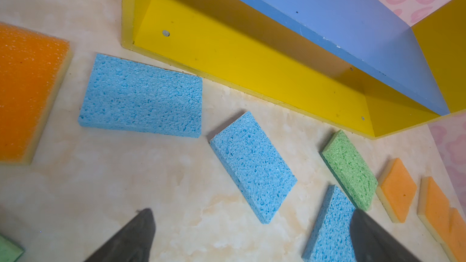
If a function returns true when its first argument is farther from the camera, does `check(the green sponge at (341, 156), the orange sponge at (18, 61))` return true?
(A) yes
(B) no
(A) yes

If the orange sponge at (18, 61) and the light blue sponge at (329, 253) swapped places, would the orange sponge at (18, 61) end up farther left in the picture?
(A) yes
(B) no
(B) no

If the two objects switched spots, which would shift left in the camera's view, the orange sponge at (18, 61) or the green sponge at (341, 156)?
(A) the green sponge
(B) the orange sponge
(A) the green sponge

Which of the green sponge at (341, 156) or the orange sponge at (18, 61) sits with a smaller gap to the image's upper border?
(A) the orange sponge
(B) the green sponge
(A) the orange sponge

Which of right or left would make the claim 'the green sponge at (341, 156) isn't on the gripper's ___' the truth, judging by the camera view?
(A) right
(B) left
(B) left

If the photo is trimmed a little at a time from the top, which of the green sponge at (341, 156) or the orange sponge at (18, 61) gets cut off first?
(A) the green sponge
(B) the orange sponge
(B) the orange sponge

